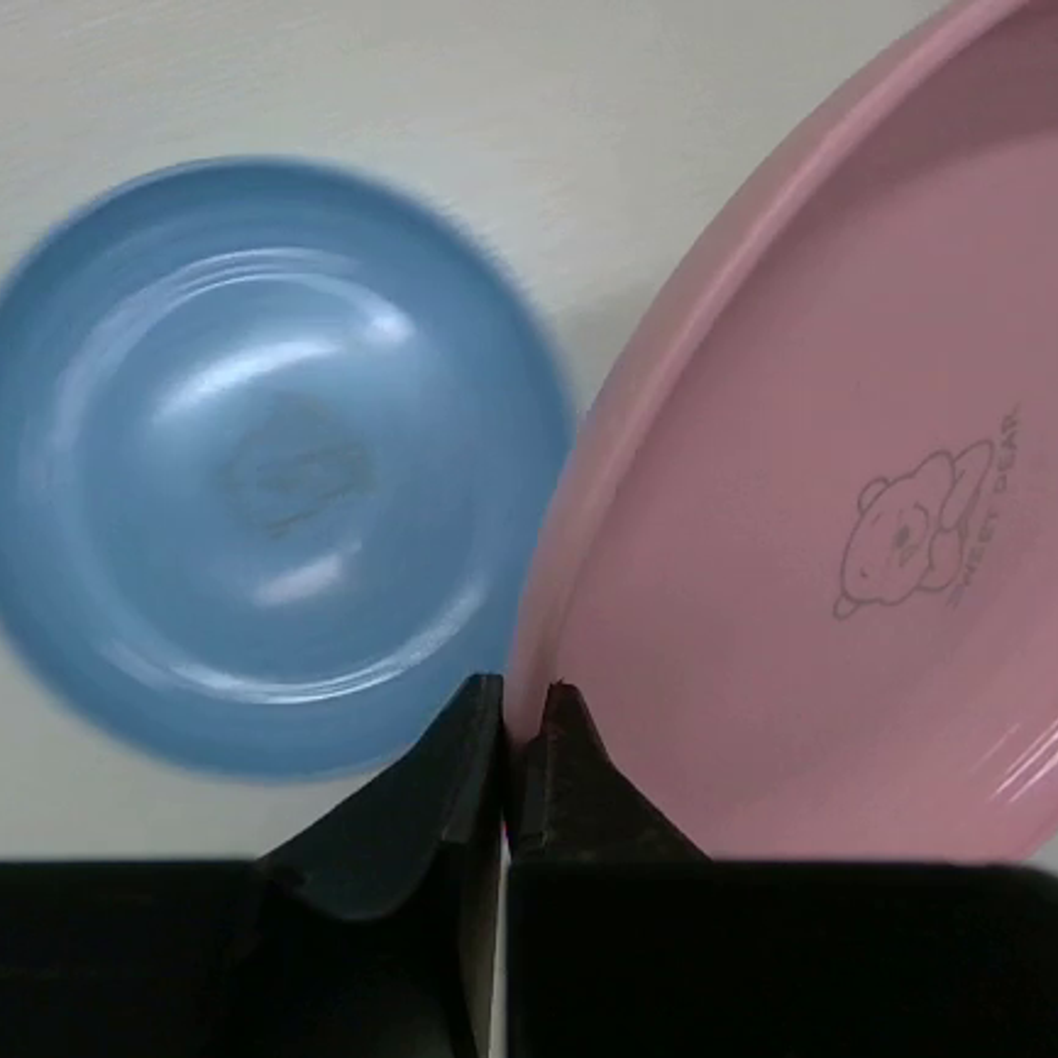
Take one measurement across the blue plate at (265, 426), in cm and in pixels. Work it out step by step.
Real size: about 19.9 cm
Edges: (163, 757), (336, 171)
Size in the image = sqrt((336 - 163)^2 + (757 - 171)^2) = 611 px
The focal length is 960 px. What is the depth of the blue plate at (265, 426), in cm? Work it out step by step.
Depth = focal length * real size / size in the image = 960 * 19.9 / 611 = 31.3 cm
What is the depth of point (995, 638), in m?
0.219
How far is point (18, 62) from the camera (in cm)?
30.2
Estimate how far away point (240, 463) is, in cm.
32.2
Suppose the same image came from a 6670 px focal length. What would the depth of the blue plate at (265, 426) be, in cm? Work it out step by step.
Depth = focal length * real size / size in the image = 6670 * 19.9 / 611 = 217.2 cm
